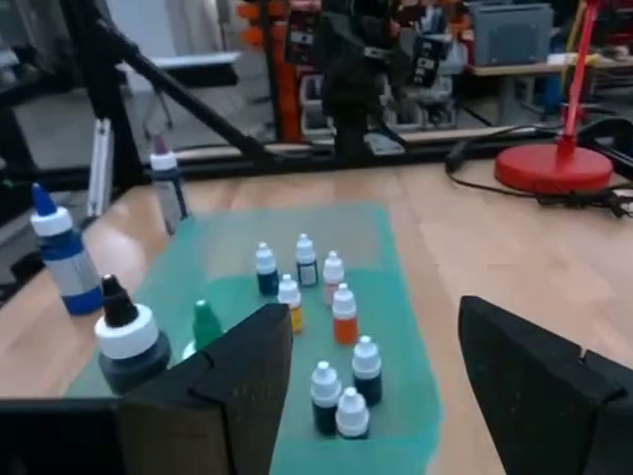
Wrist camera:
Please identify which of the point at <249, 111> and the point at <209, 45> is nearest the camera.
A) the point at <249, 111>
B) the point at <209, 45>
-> A
